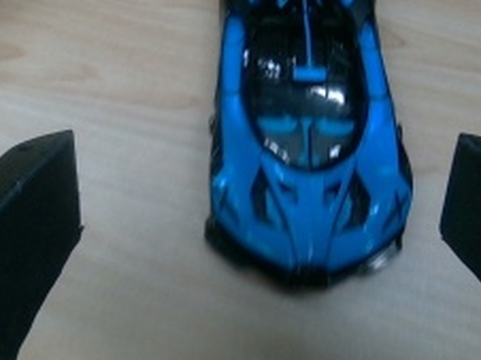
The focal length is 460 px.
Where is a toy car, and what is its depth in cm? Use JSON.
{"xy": [309, 173], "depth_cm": 14.8}
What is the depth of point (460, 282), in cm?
15.5
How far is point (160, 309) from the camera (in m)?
0.151
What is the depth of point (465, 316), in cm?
14.9
